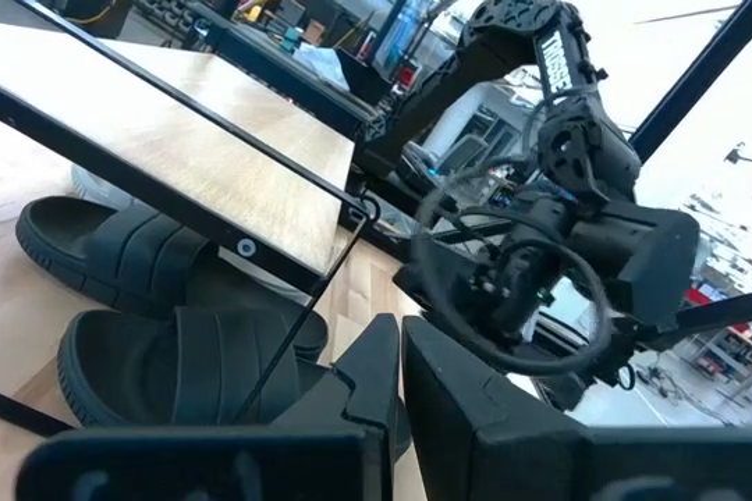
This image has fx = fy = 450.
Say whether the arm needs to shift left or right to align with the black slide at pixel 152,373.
left
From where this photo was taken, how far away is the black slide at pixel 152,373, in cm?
23.3
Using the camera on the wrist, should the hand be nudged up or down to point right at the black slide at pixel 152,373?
down
